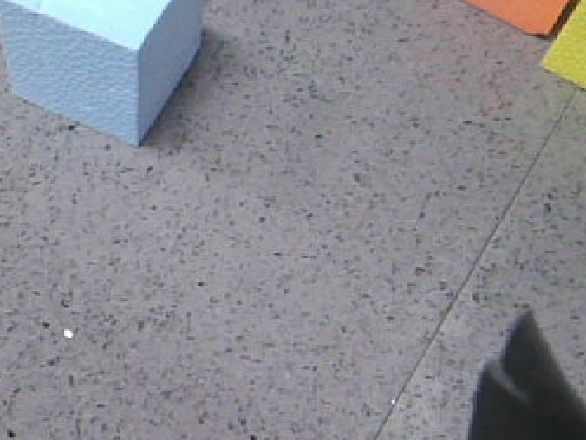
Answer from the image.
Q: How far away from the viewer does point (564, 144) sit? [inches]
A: 14.9
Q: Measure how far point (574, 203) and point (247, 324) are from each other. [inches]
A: 5.8
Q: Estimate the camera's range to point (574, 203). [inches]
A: 14.3
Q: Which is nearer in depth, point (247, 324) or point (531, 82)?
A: point (247, 324)
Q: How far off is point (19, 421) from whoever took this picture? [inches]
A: 11.0
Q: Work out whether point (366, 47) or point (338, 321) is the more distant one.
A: point (366, 47)
